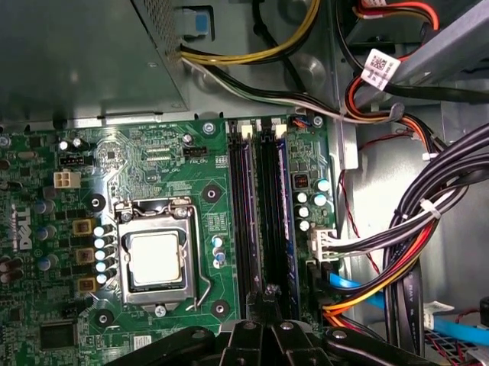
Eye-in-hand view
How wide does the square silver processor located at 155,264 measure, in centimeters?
Approx. 3.1 cm
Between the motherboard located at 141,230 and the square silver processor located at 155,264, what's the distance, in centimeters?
Approx. 2.3 cm
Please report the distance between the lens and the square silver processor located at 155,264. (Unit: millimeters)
Approx. 190 mm
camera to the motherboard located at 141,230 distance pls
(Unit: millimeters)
Approx. 191 mm
